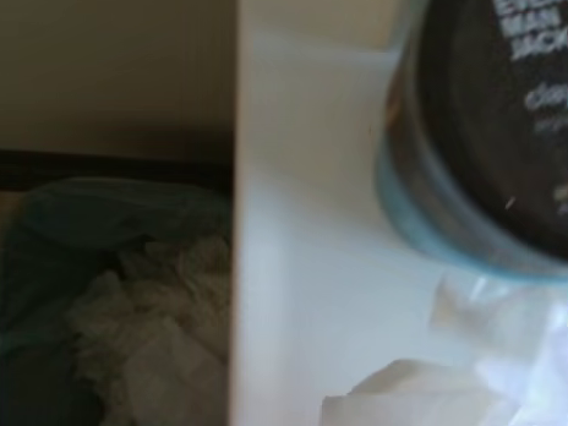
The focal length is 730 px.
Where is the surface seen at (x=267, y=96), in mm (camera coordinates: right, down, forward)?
(-5, -38, 242)

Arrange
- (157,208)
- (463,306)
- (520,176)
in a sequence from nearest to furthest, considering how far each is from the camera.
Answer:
1. (520,176)
2. (463,306)
3. (157,208)

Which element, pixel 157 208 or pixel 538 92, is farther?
pixel 157 208

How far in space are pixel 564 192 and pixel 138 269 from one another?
83.8 centimetres

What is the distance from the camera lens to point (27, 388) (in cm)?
75.1

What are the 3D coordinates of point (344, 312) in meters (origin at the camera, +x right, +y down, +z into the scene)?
(0.020, 0.033, 0.239)

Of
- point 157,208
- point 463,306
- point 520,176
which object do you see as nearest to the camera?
point 520,176

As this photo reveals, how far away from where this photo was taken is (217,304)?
0.863 metres

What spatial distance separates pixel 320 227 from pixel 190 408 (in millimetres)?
667

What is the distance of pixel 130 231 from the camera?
0.787 m

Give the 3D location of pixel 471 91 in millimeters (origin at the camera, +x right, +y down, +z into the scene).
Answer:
(32, -21, 128)

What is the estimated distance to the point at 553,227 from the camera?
0.127 m

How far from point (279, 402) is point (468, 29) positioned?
0.147 m

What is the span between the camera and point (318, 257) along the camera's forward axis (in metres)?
0.240

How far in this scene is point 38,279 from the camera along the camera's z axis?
74.7 centimetres

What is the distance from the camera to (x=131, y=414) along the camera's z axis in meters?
0.887

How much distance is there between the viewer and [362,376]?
238 mm

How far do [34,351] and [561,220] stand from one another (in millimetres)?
717

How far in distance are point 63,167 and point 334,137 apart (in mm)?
836

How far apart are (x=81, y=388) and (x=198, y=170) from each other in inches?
12.14

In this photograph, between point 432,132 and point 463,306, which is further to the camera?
point 463,306

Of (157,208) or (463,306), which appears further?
(157,208)

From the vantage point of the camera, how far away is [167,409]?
86.3 centimetres
